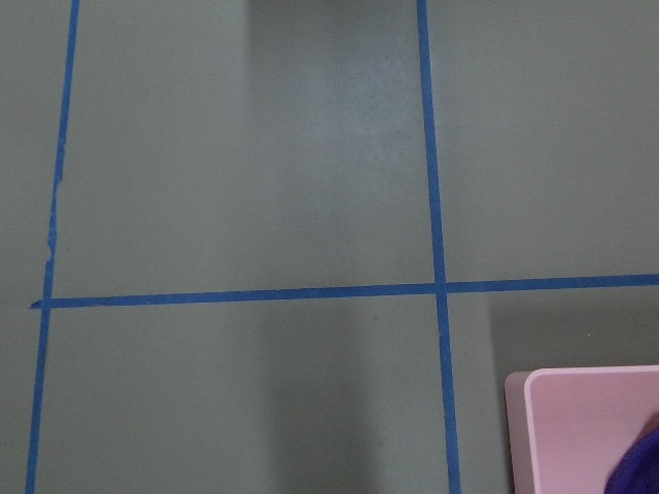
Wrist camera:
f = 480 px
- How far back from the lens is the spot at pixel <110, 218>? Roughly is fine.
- 0.50m.
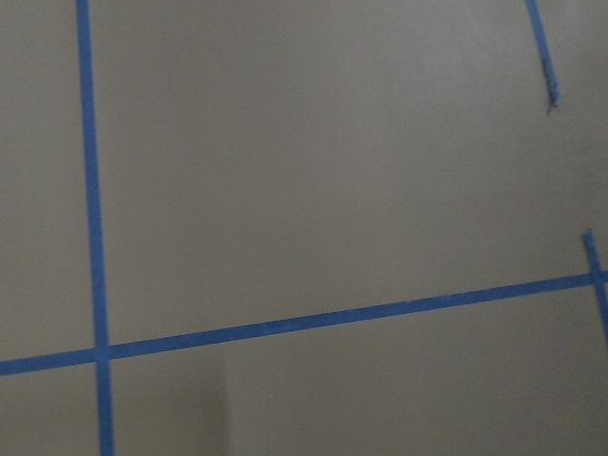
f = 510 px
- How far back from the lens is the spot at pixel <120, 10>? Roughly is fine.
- 0.42m.
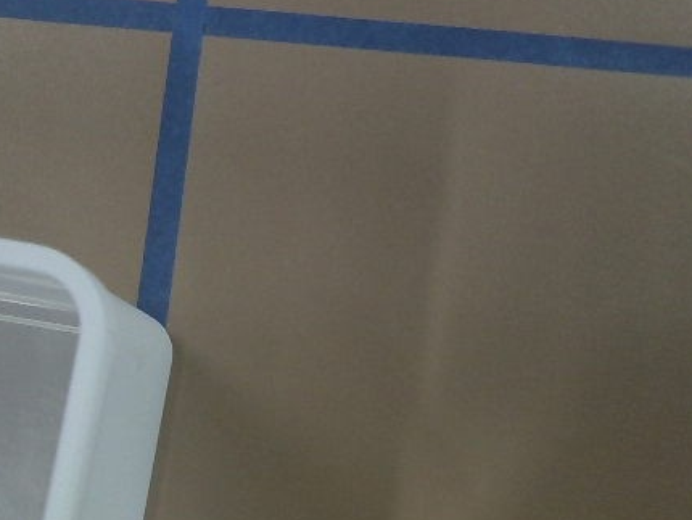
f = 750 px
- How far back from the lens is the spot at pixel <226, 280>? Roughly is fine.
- 0.23m.
